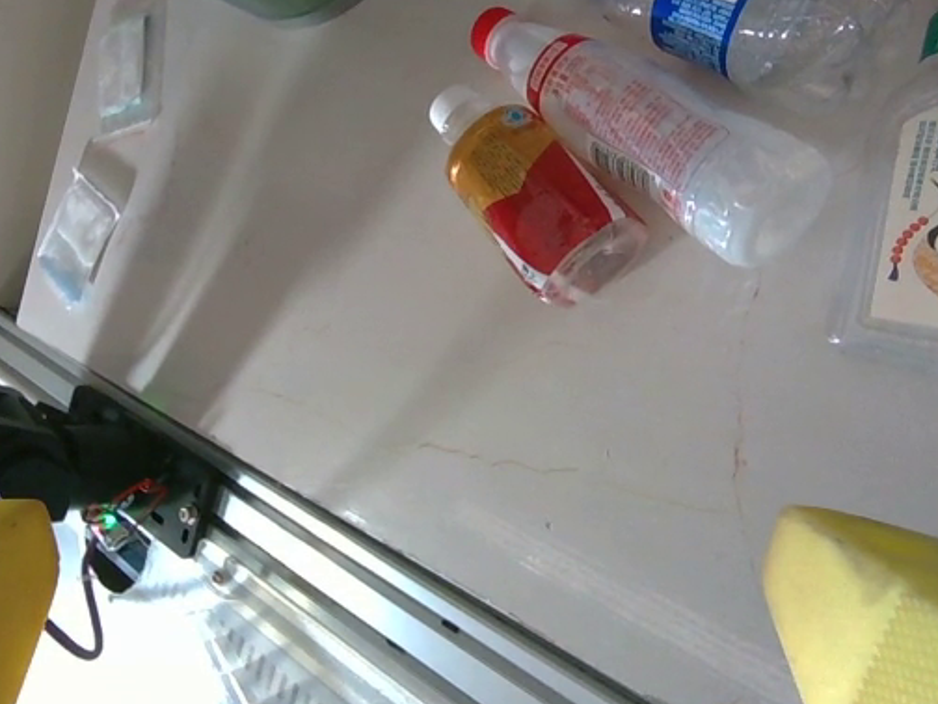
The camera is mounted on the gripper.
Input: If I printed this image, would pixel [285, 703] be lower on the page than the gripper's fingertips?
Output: Yes.
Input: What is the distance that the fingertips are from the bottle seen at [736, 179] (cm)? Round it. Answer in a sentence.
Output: The gap from the gripper tips to the bottle seen at [736, 179] is around 24cm.
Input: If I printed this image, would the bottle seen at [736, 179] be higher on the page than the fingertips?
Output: Yes.
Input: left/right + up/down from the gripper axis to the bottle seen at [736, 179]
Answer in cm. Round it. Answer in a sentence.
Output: To center the bottle seen at [736, 179] on the tool axis, the gripper moves 13cm right and 2cm down.
